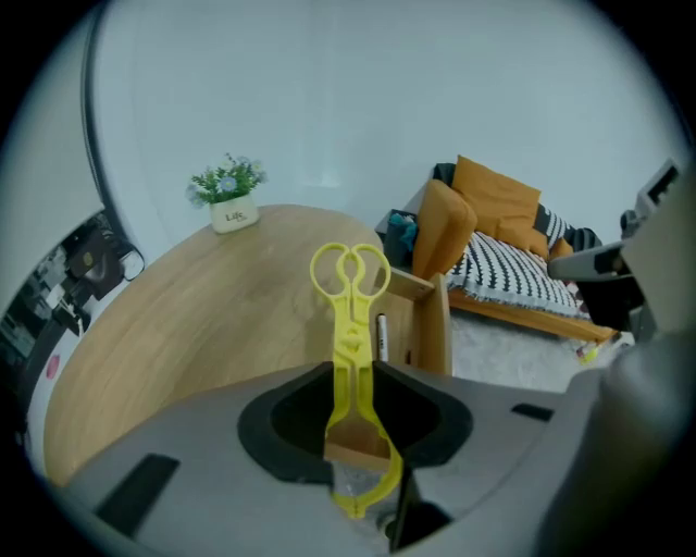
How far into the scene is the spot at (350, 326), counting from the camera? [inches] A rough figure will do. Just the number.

5

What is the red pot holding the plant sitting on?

The pot is white, not red; it's on the wooden table.

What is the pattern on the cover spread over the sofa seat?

It has a black and white striped pattern.

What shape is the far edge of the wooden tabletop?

The far edge of the tabletop is rounded.

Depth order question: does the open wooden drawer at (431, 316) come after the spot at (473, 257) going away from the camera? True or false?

False

